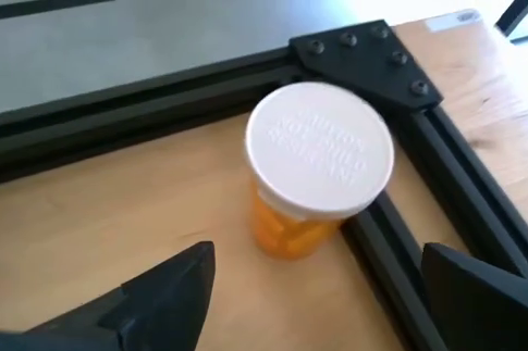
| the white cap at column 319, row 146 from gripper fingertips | 3.3 centimeters |
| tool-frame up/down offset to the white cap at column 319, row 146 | up by 3.2 centimeters |
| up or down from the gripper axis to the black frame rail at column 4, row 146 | up |
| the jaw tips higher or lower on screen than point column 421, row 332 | higher |
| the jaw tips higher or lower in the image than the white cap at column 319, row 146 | lower |
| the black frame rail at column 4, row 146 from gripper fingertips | 13.2 centimeters |
